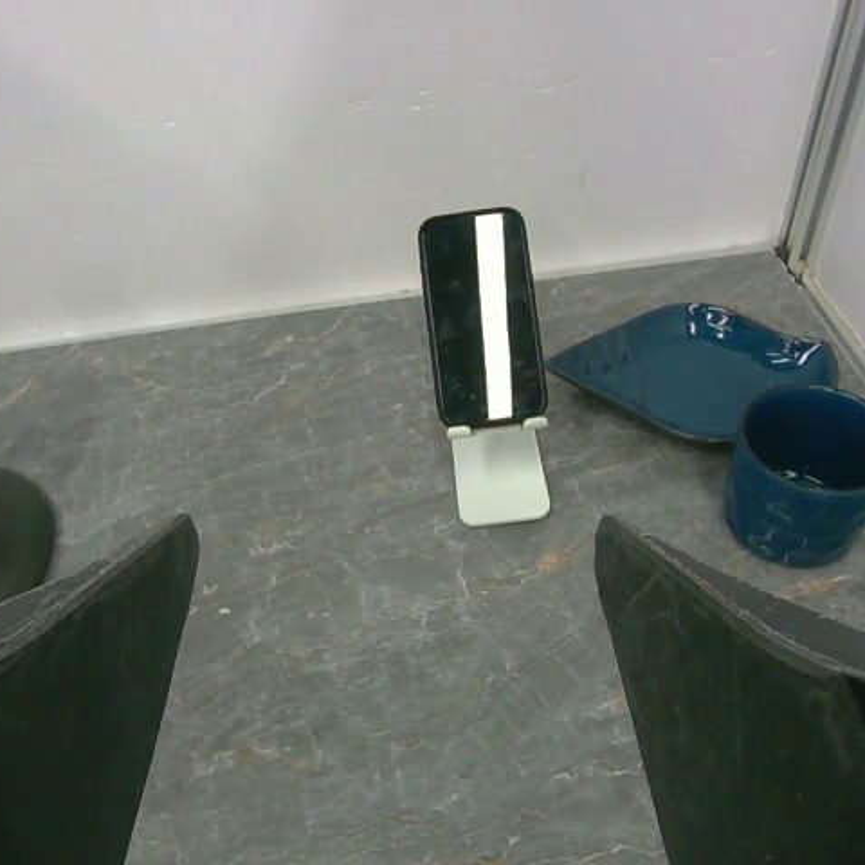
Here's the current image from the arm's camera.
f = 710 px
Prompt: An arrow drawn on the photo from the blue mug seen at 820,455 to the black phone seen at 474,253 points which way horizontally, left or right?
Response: left

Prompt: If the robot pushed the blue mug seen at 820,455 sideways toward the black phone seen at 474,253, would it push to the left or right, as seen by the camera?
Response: left

